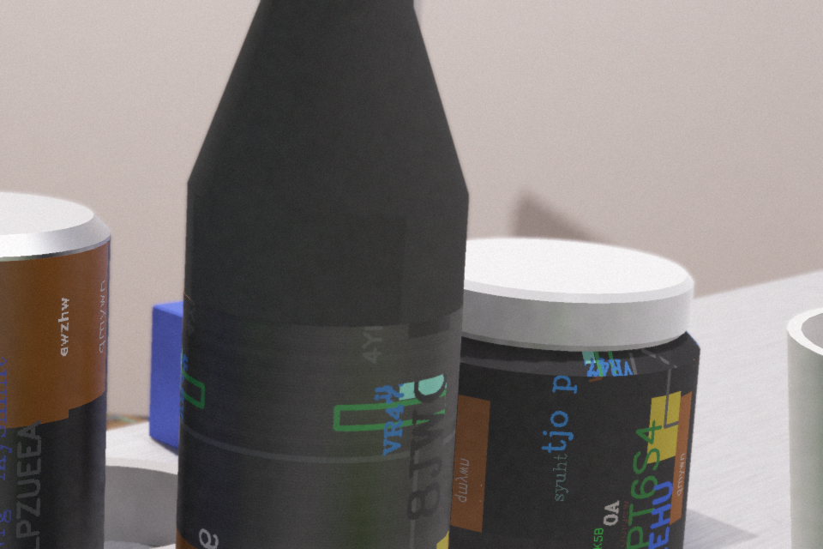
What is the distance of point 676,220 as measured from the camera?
11.036 feet

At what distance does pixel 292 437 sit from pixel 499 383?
0.10m

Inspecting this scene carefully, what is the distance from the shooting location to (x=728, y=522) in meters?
0.63

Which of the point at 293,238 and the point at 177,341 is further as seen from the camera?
the point at 177,341

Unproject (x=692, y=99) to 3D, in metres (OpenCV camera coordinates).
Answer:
(0.489, -0.304, 3.319)

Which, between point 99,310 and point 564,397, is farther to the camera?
point 564,397

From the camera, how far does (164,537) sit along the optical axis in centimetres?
58.0

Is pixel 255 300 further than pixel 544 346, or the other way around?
pixel 544 346

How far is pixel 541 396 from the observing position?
0.48m

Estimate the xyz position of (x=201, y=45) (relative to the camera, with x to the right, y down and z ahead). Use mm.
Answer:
(-371, -406, 3378)

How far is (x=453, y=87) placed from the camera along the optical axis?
3.35 m

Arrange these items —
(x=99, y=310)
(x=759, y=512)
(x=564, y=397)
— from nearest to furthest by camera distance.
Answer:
(x=99, y=310) < (x=564, y=397) < (x=759, y=512)

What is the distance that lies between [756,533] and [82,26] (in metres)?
2.90

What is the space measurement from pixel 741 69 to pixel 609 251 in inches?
111.74

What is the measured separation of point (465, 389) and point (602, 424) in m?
0.04

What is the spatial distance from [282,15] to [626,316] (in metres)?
0.14

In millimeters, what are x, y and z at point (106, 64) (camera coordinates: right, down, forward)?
(-543, -374, 3400)

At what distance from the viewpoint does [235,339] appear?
386 millimetres

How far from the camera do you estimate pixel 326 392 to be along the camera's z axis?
1.258 ft

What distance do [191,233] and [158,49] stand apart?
304.3 centimetres

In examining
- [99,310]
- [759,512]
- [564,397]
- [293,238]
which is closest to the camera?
[293,238]

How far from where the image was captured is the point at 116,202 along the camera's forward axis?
344.9cm

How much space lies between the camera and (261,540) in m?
0.39
